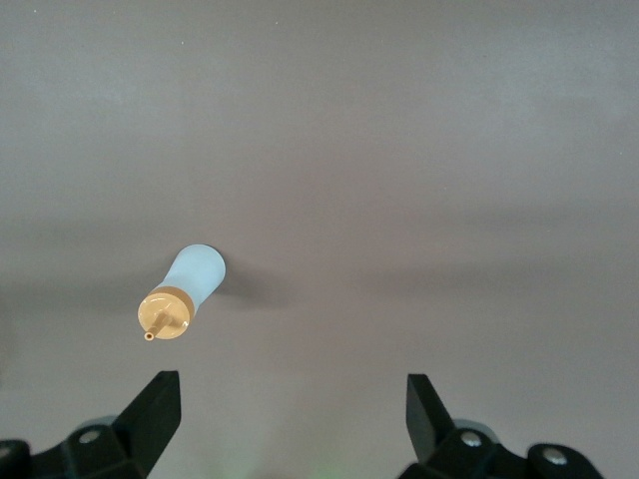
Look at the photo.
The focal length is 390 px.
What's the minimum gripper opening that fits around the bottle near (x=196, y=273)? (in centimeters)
4.9 cm
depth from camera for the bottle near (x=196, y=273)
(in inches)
18.0 in
